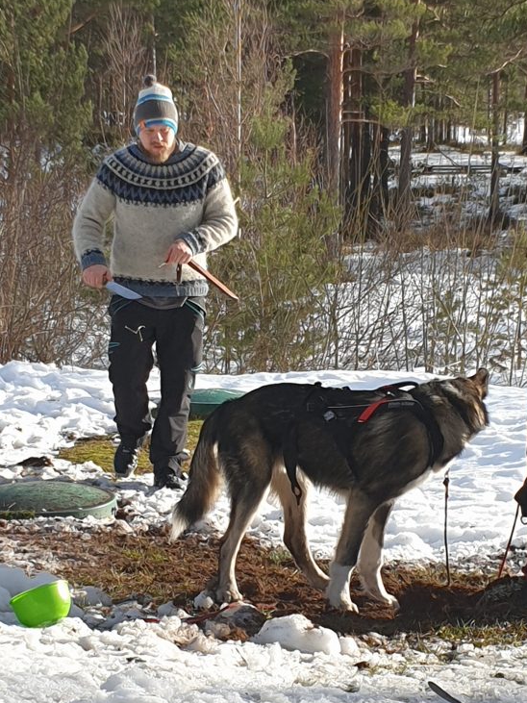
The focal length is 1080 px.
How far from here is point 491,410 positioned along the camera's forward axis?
981 centimetres

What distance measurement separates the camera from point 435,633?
4.54 meters

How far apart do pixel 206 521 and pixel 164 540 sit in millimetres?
423

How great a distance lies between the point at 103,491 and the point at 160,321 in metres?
1.12

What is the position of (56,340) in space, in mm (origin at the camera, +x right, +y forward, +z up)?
(-2867, 14829, 146)

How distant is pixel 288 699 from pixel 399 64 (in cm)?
2844

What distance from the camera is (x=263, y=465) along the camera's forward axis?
4857 mm

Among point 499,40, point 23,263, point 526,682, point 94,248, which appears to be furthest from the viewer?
point 499,40

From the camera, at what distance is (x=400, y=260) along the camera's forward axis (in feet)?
59.3

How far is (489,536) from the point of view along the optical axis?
615cm

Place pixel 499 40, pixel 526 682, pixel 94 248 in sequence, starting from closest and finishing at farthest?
pixel 526 682 → pixel 94 248 → pixel 499 40

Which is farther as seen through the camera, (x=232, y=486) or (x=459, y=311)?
(x=459, y=311)

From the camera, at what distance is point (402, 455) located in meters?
4.75

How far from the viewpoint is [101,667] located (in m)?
3.85

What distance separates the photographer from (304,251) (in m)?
15.9

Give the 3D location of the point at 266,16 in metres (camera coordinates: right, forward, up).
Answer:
(0.06, 20.18, 6.27)

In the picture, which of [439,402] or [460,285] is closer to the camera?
[439,402]

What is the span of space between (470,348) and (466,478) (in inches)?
433

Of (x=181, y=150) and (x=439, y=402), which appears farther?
(x=181, y=150)

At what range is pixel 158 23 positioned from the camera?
2870cm

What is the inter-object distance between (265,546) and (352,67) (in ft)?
87.1

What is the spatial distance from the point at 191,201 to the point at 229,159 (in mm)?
10129

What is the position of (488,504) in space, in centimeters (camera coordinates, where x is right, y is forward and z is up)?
(143, 687, -97)
